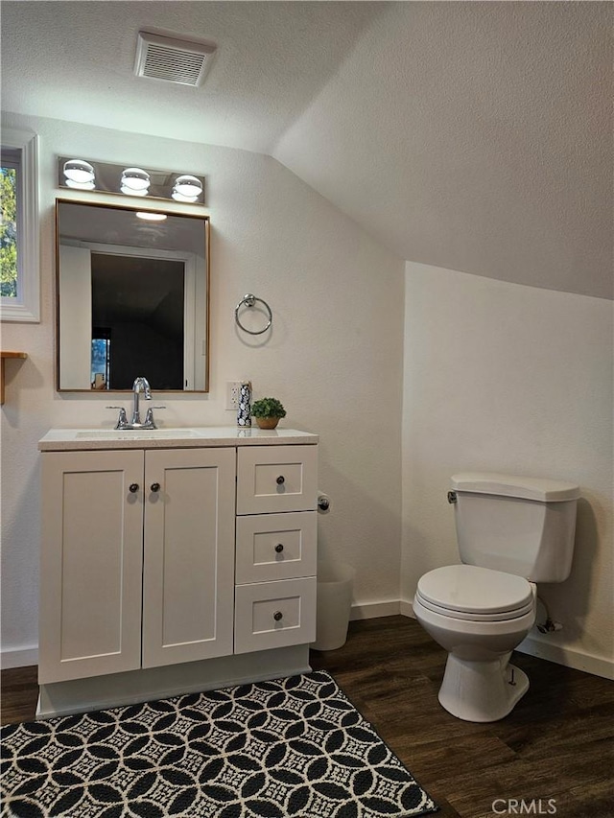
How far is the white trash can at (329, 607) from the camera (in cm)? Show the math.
Edge pixels: (337, 563), (329, 651)
Real size ~ 37.8 cm
Size in the image = sqrt((337 - 329)**2 + (651 - 563)**2) = 88 px
Focal length ~ 580 px
Distance = focal length * real size / size in the image = 580 * 37.8 / 88 = 249.1 cm
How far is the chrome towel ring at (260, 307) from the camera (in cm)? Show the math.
Edge pixels: (252, 294), (252, 336)
Real size ~ 19.3 cm
Size in the image = 336 - 294 = 42 px
Distance = focal length * real size / size in the image = 580 * 19.3 / 42 = 266.5 cm
